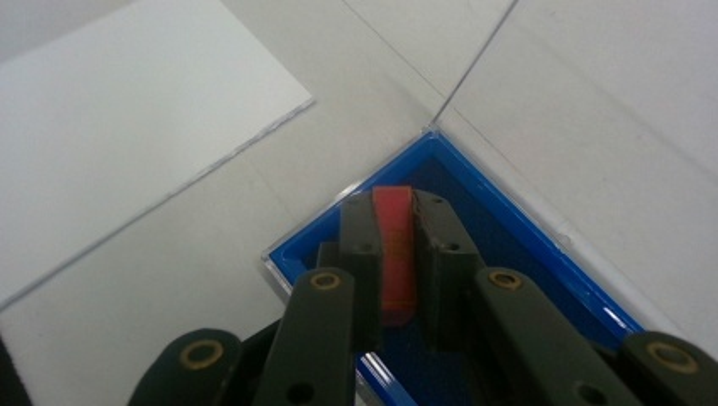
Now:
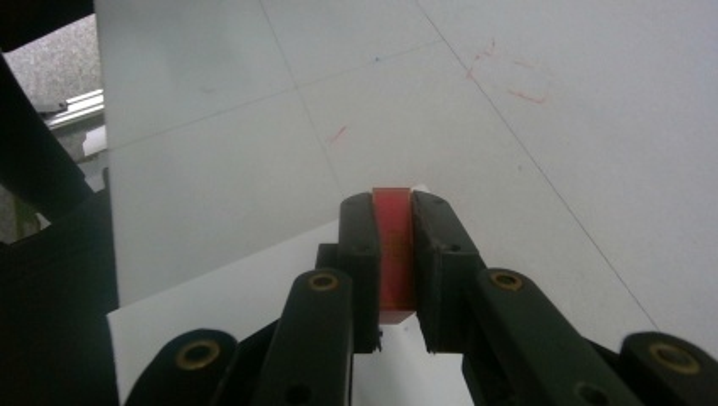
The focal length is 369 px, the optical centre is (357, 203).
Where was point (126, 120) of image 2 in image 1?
out of view
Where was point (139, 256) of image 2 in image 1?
out of view
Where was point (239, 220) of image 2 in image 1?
[21, 27]
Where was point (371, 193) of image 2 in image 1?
moved
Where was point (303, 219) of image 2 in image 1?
[87, 17]
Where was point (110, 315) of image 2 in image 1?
out of view
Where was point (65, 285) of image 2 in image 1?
out of view
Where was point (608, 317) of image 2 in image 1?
[345, 34]
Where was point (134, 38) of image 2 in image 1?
out of view
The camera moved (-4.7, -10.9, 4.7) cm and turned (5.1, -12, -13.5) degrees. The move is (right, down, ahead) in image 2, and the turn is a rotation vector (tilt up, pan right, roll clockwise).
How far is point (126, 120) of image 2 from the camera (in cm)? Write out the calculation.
In image 1: out of view, so can't triangulate
Depth ≈ 20.0 cm
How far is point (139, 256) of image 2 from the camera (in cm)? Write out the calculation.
In image 1: out of view, so can't triangulate
Depth ≈ 16.5 cm
